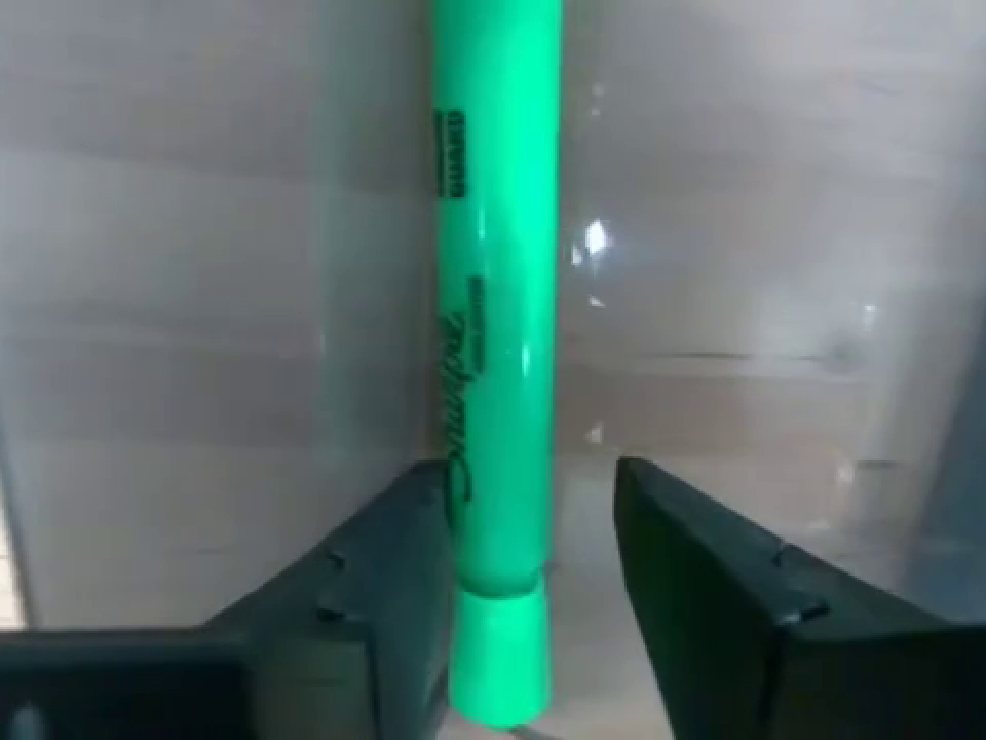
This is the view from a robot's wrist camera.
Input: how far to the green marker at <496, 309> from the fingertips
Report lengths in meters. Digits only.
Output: 0.033
